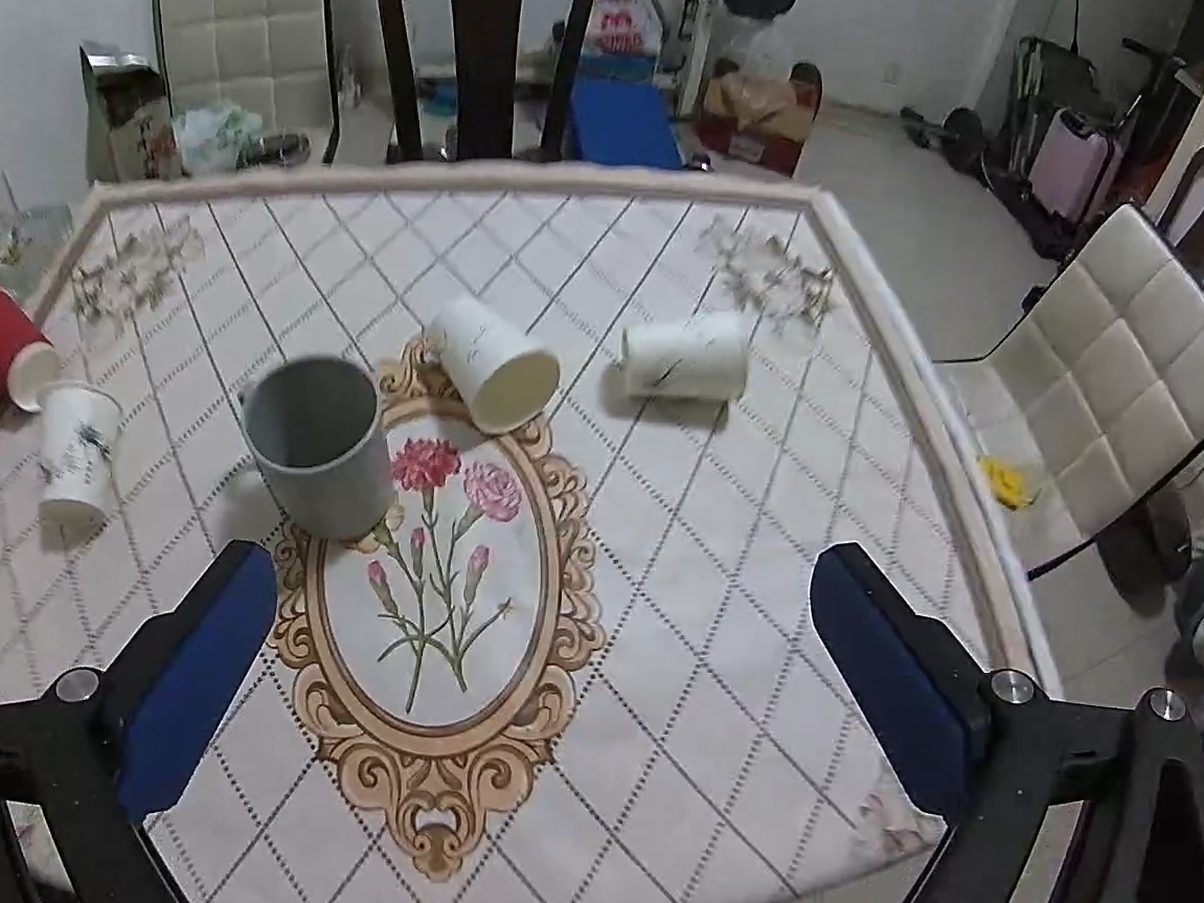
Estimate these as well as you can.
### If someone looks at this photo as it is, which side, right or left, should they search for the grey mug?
Left.

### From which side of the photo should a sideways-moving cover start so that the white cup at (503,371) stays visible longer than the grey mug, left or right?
Left.

